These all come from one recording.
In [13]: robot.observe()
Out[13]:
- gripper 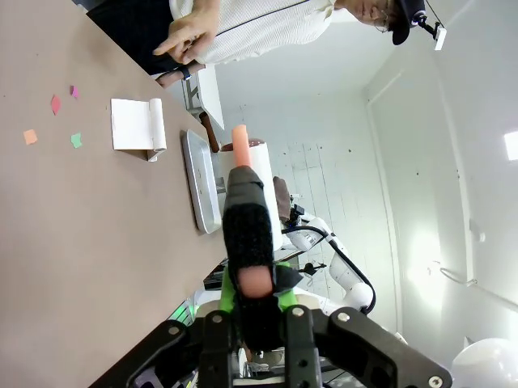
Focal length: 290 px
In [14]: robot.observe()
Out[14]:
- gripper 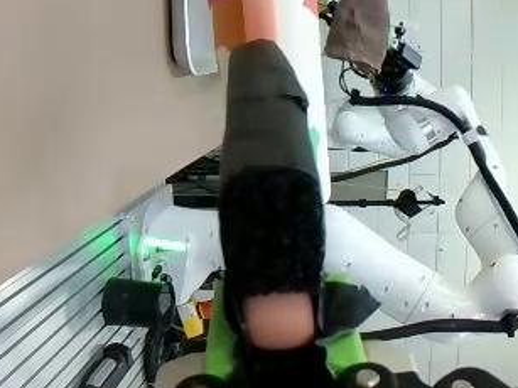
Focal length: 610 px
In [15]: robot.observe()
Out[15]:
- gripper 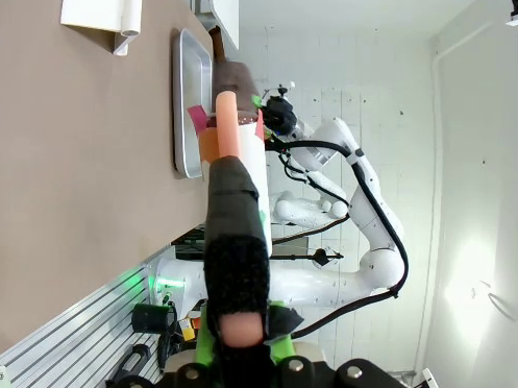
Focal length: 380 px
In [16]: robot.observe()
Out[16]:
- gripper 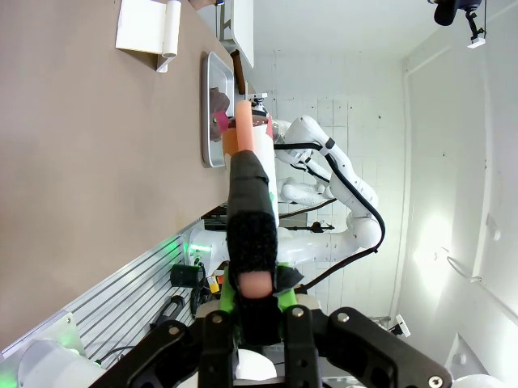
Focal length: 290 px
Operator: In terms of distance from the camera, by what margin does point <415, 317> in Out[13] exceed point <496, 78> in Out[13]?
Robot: Estimated 199 centimetres.
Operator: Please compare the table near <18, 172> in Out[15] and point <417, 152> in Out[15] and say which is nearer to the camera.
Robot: The table near <18, 172> in Out[15], it seems.
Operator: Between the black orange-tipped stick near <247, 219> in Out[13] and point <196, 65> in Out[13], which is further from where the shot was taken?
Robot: Probably point <196, 65> in Out[13].
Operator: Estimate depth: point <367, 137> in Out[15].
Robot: That's 385 centimetres.
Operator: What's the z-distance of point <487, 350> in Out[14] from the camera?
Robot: Roughly 418 centimetres from the viewpoint.
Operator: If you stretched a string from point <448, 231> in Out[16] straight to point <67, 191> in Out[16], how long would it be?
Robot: Around 313 centimetres.
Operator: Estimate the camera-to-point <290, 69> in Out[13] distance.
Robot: Close to 312 centimetres.
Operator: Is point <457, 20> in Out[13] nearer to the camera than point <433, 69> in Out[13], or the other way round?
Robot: Point <457, 20> in Out[13] is the nearer one.
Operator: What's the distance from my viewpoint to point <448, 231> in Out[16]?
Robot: The depth is 258 centimetres.
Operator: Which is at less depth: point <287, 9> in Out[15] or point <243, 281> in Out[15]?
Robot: Point <243, 281> in Out[15] is nearer.
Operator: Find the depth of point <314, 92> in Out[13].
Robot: Looks like 378 centimetres.
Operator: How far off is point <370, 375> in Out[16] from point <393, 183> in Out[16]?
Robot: Estimated: 407 centimetres.
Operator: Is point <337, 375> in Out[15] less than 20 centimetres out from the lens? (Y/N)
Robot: Y
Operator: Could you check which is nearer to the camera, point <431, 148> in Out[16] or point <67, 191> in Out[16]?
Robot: Point <67, 191> in Out[16] is closer.
